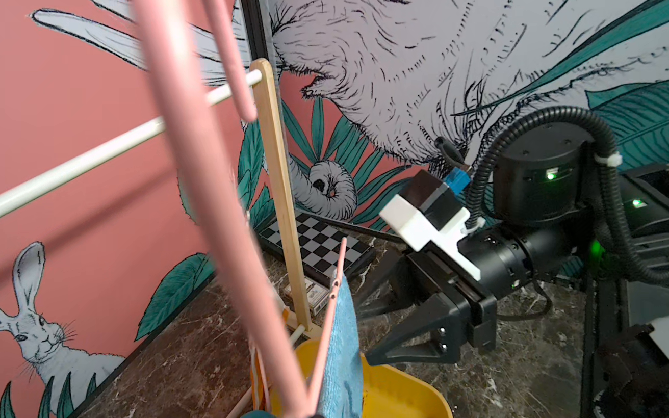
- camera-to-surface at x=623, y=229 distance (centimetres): 28.5
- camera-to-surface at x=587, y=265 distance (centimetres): 31.4
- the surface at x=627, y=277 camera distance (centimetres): 30.0
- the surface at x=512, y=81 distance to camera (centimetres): 65.3
